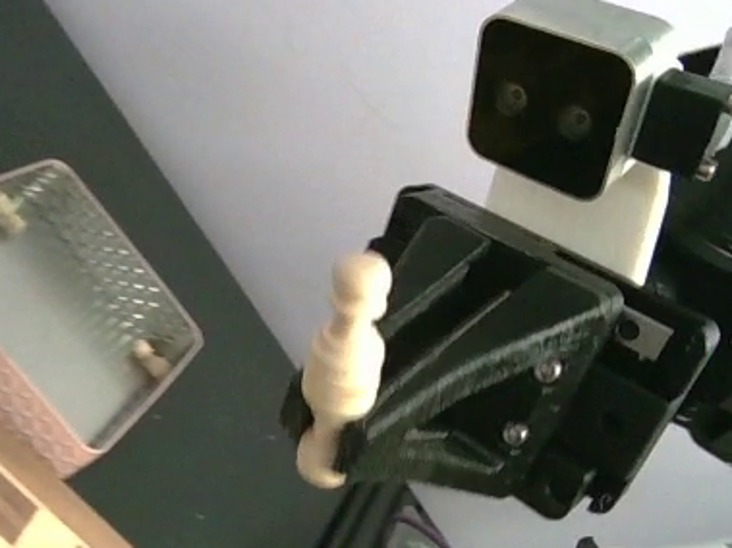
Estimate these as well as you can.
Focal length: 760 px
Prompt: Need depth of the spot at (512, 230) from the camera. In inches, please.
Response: 9.0 inches

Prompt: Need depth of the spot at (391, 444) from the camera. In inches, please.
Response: 6.6 inches

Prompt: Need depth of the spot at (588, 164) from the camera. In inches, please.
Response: 7.9 inches

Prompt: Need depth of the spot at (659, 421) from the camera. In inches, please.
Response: 8.1 inches

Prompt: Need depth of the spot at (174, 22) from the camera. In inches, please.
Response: 30.4 inches

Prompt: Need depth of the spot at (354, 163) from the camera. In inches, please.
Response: 30.0 inches

